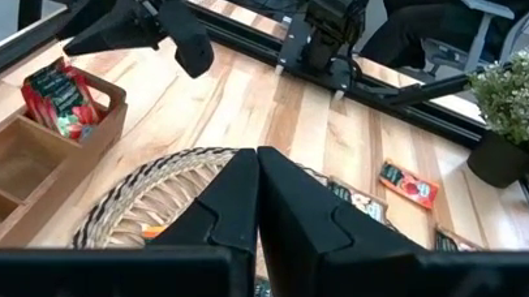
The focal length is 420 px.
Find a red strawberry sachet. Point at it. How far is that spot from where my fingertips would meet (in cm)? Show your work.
Where the fingertips would meet: at (259, 170), depth: about 11.0 cm
Red strawberry sachet: at (63, 108), depth: about 41.2 cm
Forward = object depth - fingertip depth = 41.2 - 11.0 = 30.2 cm
Right of the fingertips: about -16.3 cm
Down from the fingertips: about -0.7 cm
Distance = sqrt(forward^2 + right^2 + down^2) = sqrt(30.2^2 + (-16.3)^2 + (-0.7)^2) = 34.3 cm
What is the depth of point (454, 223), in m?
0.53
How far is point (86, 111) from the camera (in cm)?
43.7
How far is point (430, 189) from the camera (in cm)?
57.3
